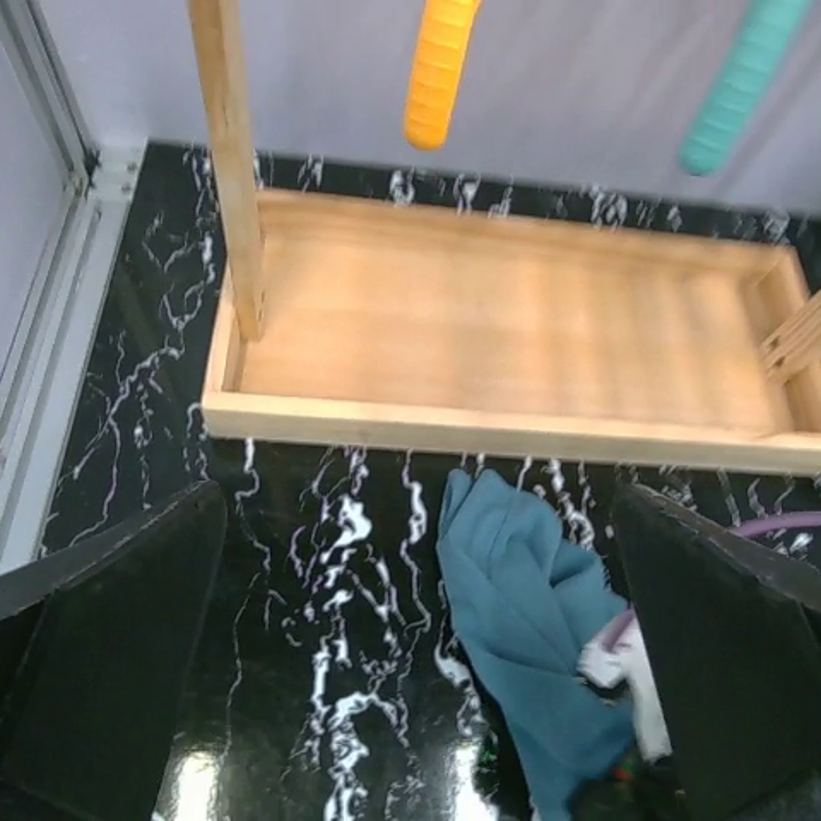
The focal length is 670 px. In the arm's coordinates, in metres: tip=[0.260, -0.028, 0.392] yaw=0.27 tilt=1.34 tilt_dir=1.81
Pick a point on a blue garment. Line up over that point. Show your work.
Blue garment: pixel (527, 594)
Where the gripper would land: (351, 681)
Gap right in the picture: about 0.126 m
Gap up in the picture: about 0.061 m
Picture right, in the arm's axes = (cos(yaw), sin(yaw)) = (cos(0.27), sin(0.27)) = (0.964, 0.267)
Picture up, in the arm's axes = (-sin(yaw), cos(yaw)) = (-0.267, 0.964)
Move = gap right * picture right + gap up * picture up = 0.126 * (0.964, 0.267) + 0.061 * (-0.267, 0.964) = (0.105, 0.092) m
Goal = tip + move = (0.260, -0.028) + (0.105, 0.092) = (0.365, 0.064) m
Length of the move = sqrt(0.105^2 + 0.092^2) = 0.140 m
Lined up before the move (within 0.02 m)? 0.140 >= 0.02, so no
